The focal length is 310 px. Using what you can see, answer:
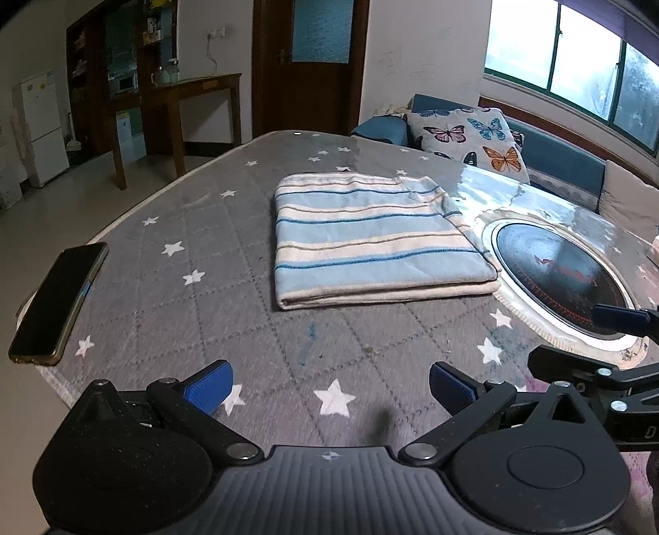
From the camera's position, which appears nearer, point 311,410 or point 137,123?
point 311,410

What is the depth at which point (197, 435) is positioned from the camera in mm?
66

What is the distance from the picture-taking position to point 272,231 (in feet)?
1.069

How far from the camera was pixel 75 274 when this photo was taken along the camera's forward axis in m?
0.238

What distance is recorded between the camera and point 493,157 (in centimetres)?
132.9

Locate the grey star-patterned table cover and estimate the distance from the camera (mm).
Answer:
[214,264], 278 mm

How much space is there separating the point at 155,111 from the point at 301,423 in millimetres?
3330

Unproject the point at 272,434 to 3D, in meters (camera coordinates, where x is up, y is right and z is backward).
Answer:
(-0.085, -0.035, -0.166)

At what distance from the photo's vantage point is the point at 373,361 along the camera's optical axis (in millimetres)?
210

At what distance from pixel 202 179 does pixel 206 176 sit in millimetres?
14

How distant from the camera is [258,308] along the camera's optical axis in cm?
24.0

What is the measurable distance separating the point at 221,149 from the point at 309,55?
1.130 metres

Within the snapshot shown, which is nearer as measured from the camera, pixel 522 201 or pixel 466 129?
pixel 522 201

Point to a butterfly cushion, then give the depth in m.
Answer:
(470,138), 1.347 m

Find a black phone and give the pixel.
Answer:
[58, 301]

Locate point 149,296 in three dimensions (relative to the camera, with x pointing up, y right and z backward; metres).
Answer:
(-0.005, -0.164, -0.241)

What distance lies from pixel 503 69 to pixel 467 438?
2.940m

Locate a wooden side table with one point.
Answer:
[176,130]

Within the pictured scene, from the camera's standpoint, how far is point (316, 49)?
192.3 centimetres

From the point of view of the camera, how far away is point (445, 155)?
1.351 m

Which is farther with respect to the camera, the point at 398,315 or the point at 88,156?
the point at 88,156
